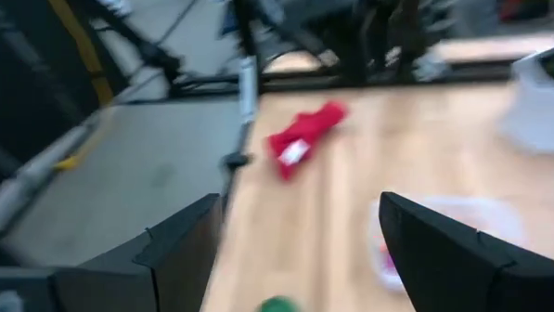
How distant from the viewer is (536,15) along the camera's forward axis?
2.348 meters

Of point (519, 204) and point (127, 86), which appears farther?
point (127, 86)

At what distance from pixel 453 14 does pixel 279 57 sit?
192.5cm

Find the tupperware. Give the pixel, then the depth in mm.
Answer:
(488, 216), 478 mm

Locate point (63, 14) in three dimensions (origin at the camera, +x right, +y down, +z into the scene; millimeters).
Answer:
(-1451, -962, 1973)

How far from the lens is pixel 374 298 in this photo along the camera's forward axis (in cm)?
42.7

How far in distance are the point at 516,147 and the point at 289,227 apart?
44.4cm

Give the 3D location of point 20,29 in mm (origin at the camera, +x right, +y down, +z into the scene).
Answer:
(-1586, -784, 1792)

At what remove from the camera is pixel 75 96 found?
2.150 metres

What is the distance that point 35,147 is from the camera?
1996 millimetres

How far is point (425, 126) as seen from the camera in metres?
0.627

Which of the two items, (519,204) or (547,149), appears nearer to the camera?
(519,204)

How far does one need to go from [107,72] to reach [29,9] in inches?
23.92

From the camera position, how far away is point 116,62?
2.365m

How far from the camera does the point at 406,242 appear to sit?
0.087m

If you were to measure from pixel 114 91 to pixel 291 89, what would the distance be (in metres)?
2.164

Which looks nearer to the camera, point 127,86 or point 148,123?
point 148,123

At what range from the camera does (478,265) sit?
0.061 meters
